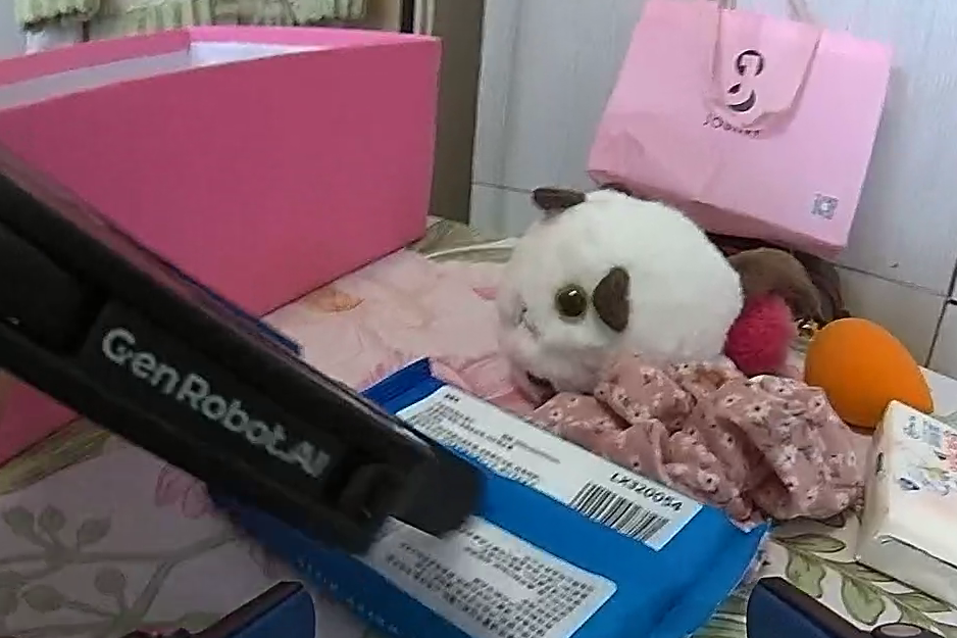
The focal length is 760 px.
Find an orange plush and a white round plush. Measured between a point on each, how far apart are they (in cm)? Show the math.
Orange plush: pixel (861, 365), depth ≈ 26.6 cm
White round plush: pixel (685, 288), depth ≈ 24.4 cm
Gap across the image ≈ 7.7 cm
Depth gap = 26.6 - 24.4 = 2.2 cm
Distance = √(gap across the image² + depth gap²) = √(7.7² + 2.2²) = 8.0 cm
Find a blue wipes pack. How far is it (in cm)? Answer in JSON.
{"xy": [560, 600], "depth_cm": 15.9}
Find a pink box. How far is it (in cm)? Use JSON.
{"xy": [271, 158], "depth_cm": 27.9}
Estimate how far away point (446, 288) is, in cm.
35.0
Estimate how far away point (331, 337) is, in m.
0.301
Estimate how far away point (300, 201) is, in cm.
30.4
